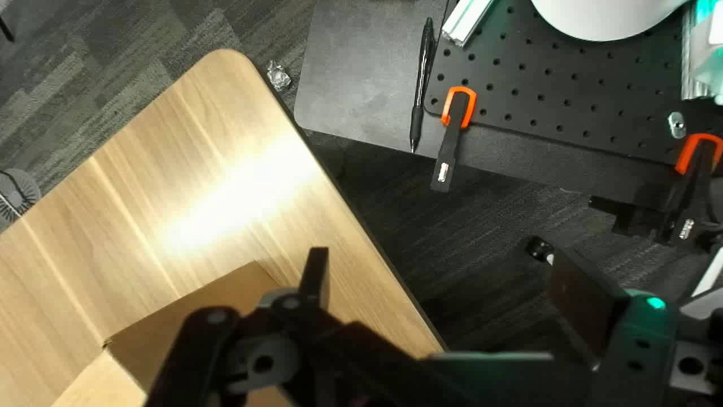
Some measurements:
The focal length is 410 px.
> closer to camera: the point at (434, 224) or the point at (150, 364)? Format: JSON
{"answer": "point at (150, 364)"}
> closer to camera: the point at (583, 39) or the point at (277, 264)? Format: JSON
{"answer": "point at (583, 39)"}
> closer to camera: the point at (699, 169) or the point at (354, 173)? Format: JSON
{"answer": "point at (699, 169)"}
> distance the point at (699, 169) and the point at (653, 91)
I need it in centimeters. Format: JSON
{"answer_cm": 8}
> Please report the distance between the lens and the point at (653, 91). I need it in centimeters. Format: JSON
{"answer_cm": 40}
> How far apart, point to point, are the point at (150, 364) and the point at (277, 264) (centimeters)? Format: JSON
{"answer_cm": 24}
